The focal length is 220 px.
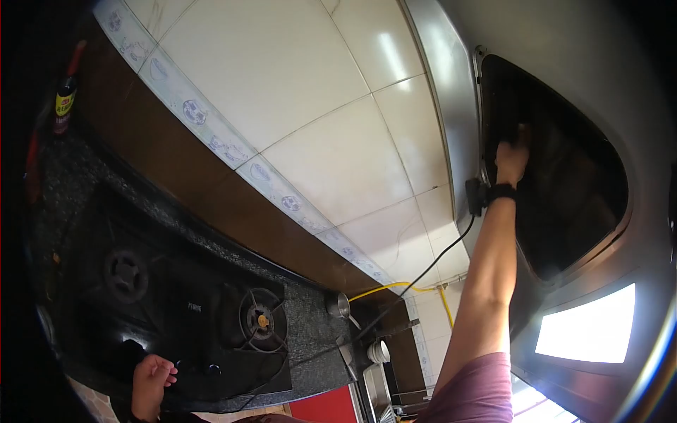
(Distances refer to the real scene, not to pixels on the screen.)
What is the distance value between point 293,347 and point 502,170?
2.973 feet

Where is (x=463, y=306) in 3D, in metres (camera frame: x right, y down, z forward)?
(0.165, 0.141, 0.281)

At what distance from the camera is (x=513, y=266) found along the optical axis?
27.4cm

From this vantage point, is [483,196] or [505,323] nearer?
[505,323]

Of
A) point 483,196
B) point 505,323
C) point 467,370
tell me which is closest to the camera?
point 467,370

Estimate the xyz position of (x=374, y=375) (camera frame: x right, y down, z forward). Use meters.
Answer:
(0.151, 1.301, 1.392)

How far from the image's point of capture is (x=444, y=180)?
1.839 ft

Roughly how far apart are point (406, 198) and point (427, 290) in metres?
1.114

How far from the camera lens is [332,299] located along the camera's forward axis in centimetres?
113.4

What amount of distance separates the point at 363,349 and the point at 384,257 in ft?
2.771

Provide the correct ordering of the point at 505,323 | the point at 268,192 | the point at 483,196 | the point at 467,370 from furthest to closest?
the point at 268,192, the point at 483,196, the point at 505,323, the point at 467,370

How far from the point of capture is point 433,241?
0.848 m

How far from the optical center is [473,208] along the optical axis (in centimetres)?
36.0

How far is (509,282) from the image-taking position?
26.3 centimetres

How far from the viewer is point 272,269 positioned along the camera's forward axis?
0.851 m

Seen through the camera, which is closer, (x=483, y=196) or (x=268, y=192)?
(x=483, y=196)

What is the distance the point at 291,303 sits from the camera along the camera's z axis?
2.830ft

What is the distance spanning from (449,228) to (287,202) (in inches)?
23.33

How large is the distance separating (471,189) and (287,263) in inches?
30.95

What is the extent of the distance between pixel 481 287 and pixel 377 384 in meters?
1.655

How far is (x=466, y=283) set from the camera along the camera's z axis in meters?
0.304

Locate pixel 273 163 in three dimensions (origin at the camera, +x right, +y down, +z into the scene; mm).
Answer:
(-174, -107, 429)

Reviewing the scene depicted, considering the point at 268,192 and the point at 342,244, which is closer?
the point at 268,192
